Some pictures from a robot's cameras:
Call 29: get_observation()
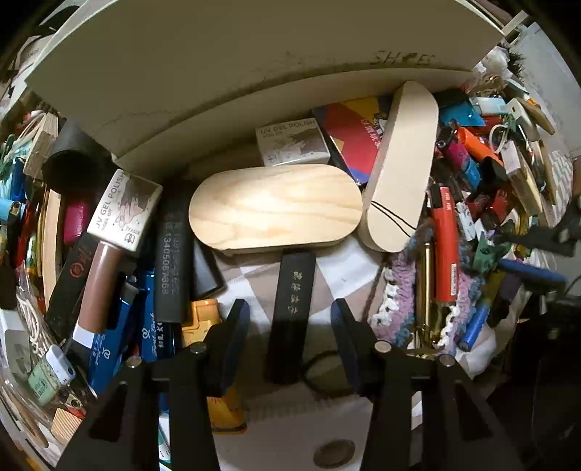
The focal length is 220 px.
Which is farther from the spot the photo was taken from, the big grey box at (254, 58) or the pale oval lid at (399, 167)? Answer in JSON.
{"result": "pale oval lid"}
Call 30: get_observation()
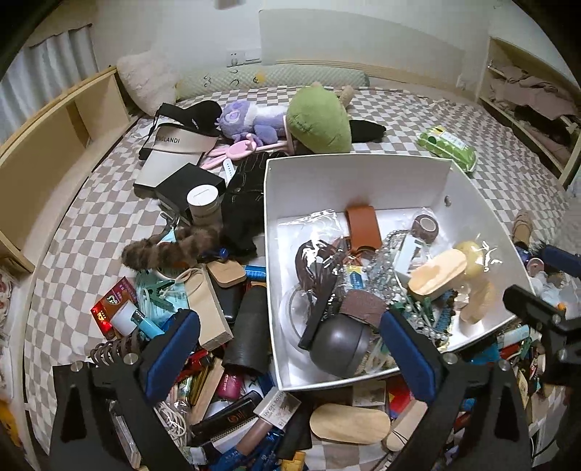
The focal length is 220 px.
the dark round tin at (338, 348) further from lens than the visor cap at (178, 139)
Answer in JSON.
{"result": false}
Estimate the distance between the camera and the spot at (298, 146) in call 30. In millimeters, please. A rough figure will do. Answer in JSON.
{"result_mm": 417}
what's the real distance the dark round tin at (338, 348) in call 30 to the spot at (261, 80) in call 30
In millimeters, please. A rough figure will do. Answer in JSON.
{"result_mm": 975}
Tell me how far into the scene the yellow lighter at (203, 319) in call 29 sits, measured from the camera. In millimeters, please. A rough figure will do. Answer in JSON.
{"result_mm": 102}
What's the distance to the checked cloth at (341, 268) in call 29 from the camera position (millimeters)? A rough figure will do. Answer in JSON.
{"result_mm": 122}
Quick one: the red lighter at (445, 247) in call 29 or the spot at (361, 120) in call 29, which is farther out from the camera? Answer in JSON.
{"result": "spot at (361, 120) in call 29"}
